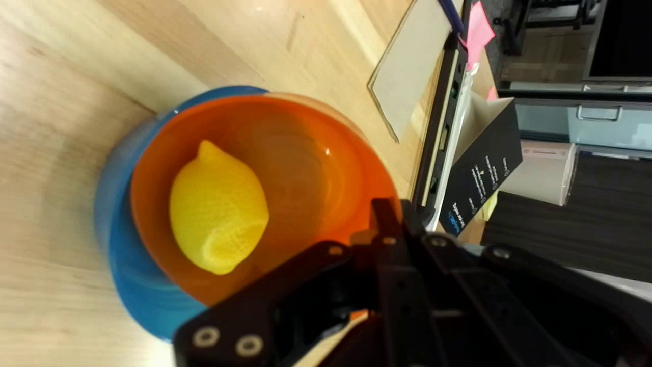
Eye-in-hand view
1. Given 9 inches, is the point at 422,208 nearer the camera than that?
No.
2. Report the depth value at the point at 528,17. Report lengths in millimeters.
3656 millimeters.
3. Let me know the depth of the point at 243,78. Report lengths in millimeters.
220 millimeters.
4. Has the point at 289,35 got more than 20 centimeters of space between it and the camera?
Yes.
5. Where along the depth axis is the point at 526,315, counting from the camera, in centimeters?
8.5 centimeters.
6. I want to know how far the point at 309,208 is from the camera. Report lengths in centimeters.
19.1 centimeters.
